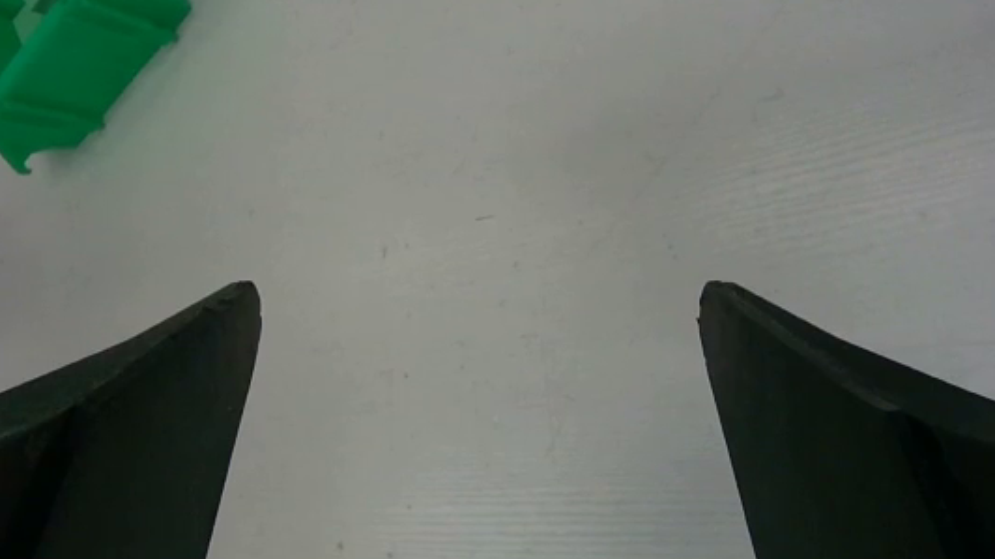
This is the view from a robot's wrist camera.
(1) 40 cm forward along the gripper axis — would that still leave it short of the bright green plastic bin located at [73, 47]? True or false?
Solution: False
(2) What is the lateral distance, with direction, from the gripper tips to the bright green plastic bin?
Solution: Left: 26.1 cm
